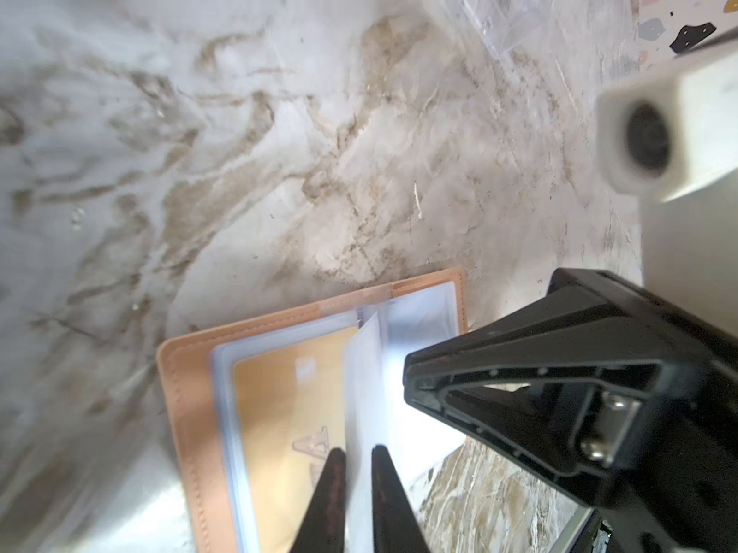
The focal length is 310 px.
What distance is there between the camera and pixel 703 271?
0.348ft

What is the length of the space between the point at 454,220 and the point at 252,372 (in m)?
0.14

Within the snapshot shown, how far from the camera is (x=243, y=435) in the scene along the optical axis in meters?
0.11

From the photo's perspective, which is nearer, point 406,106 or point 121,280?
point 121,280

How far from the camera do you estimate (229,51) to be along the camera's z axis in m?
0.12

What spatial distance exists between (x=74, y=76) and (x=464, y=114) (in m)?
0.19

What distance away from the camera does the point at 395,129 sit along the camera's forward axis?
167 mm

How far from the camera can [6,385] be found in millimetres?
78

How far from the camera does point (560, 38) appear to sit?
29.8cm

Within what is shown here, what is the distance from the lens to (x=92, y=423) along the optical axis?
0.290ft

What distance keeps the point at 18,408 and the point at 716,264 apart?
207 millimetres

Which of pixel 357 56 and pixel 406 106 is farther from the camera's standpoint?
pixel 406 106

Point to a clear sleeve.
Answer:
(365, 384)

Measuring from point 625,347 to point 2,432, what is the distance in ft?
0.59

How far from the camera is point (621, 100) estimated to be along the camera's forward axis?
0.10 meters

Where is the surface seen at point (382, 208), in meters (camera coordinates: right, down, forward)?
(0.006, -0.032, 0.162)

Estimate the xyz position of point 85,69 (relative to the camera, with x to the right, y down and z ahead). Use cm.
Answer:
(-8.3, -5.6, 9.0)

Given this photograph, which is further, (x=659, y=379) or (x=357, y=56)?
(x=357, y=56)
